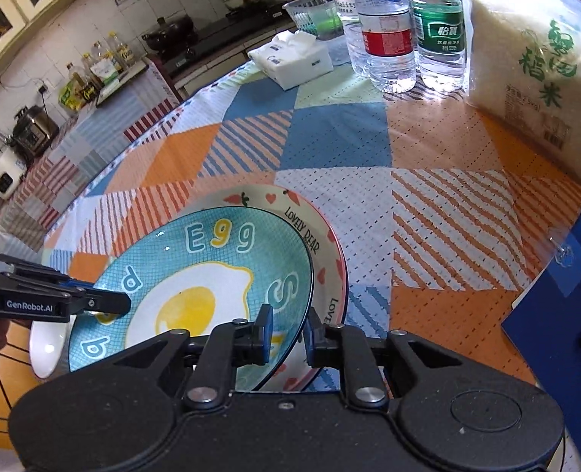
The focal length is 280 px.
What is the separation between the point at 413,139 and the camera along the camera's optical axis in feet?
0.904

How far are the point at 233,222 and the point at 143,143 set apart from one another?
0.406 meters

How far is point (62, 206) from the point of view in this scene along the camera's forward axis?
1.044 m

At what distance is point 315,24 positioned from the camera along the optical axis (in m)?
0.346

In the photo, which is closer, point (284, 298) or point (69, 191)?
point (284, 298)

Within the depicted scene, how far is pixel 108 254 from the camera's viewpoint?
34.6 cm

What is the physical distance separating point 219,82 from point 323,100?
282 millimetres

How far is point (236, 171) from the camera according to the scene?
337mm

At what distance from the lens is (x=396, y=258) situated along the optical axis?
0.216m

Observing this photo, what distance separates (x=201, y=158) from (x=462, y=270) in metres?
0.348

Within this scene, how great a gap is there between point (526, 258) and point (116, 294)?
0.328 m

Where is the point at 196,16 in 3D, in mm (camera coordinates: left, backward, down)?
(512, -1165, -1238)

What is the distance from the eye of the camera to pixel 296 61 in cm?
37.1

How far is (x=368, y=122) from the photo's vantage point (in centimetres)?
31.0

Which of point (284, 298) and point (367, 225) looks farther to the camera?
point (367, 225)

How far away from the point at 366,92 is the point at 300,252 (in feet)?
0.948

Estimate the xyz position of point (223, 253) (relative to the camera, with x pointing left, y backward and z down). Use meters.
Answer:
(0.051, -0.214, 0.013)

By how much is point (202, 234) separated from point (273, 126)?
207mm

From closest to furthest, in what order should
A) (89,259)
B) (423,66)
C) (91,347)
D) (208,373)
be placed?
(208,373), (91,347), (423,66), (89,259)

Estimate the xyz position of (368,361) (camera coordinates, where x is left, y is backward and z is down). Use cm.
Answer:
(-2.1, -7.0, 3.4)

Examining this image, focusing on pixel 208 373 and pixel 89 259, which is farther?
pixel 89 259

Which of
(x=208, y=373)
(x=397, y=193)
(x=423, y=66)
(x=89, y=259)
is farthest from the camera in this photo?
(x=89, y=259)

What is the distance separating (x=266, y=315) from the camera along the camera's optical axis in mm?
114
